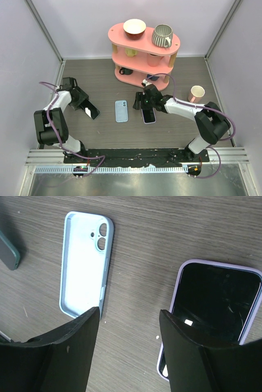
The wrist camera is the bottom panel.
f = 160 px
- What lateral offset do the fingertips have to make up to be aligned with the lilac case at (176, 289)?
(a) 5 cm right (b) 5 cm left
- a
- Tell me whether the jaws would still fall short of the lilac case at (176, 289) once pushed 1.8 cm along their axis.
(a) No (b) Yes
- b
